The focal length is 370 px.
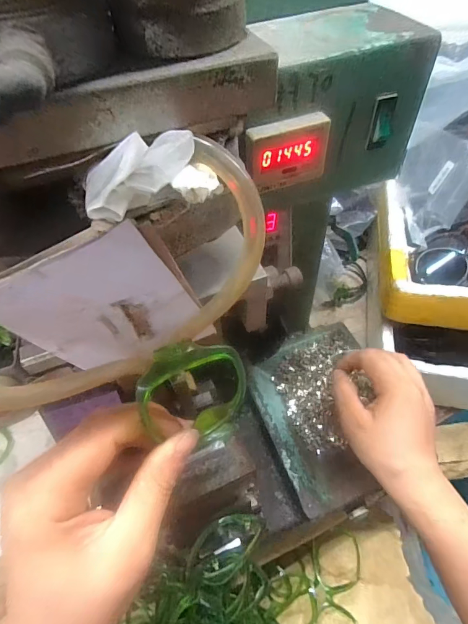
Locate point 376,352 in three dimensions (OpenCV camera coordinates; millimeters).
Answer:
(134, 38, 352)

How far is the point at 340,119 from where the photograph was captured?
0.707 feet

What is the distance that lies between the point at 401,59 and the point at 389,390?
0.779 feet

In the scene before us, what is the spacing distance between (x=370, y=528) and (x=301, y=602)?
0.12 m

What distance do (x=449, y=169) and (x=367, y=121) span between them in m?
0.27

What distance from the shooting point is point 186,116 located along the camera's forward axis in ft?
0.37

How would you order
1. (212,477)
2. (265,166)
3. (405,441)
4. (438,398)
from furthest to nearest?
(438,398) > (405,441) > (212,477) > (265,166)

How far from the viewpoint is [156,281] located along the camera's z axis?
0.14m

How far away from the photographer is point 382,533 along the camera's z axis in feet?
1.58

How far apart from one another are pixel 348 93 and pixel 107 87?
0.16 m

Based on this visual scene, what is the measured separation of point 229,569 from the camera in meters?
0.29

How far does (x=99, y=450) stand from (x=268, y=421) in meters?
0.27

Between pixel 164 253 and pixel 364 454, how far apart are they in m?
0.26

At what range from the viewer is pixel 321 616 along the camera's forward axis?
1.380ft

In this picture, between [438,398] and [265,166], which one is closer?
[265,166]

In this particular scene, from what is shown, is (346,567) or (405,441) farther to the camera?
(346,567)

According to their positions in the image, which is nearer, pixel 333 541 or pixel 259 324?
pixel 259 324

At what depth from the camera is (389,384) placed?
0.32 meters

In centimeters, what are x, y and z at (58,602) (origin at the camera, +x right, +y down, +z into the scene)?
(-7.3, 12.0, 15.4)

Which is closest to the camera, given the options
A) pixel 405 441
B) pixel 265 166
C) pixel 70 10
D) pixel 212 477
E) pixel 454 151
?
pixel 70 10

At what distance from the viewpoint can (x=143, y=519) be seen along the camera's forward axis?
170 mm

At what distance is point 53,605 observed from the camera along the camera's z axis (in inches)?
6.08

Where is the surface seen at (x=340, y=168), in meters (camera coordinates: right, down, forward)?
(0.069, -0.093, 0.241)
